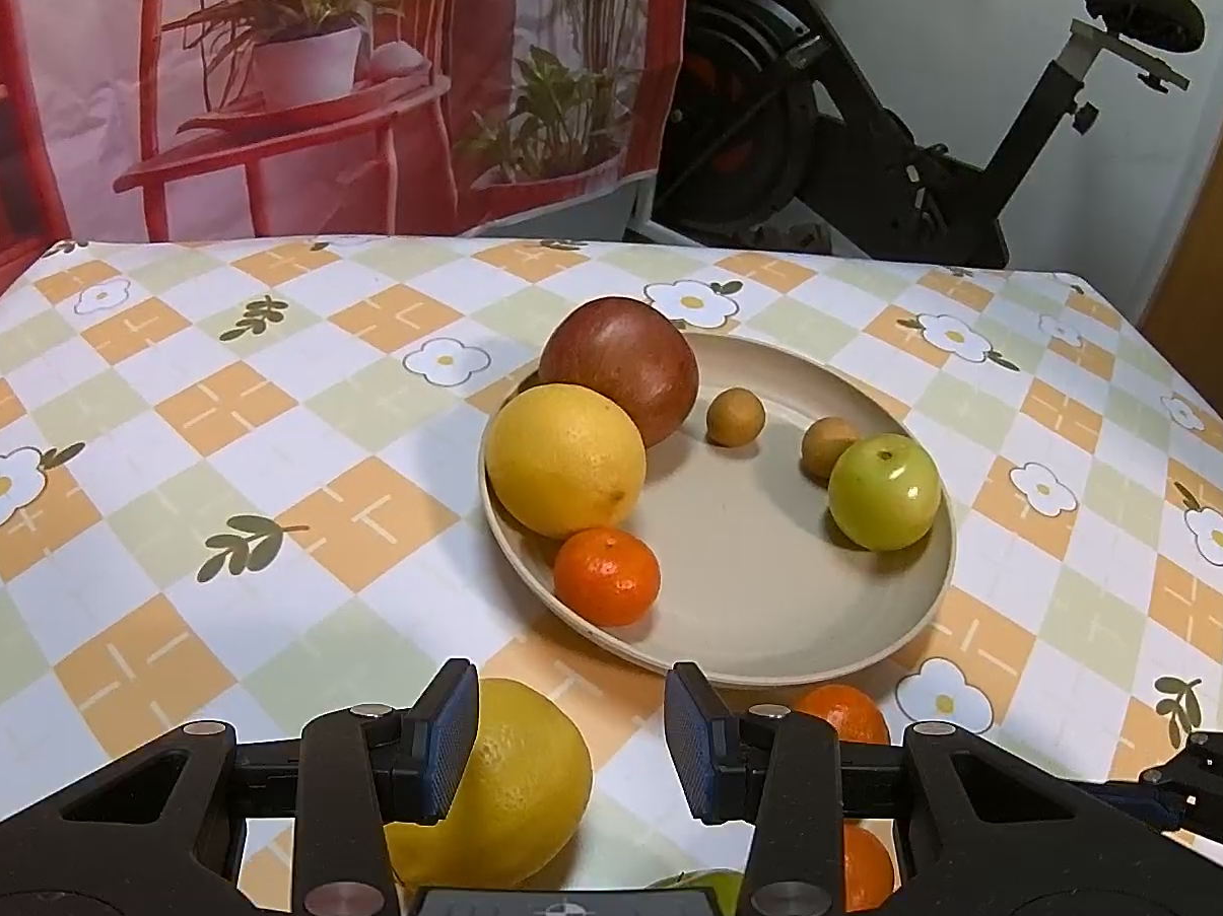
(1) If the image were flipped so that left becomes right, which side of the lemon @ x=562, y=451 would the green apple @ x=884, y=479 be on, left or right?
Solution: left
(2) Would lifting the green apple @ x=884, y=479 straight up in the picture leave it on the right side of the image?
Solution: yes
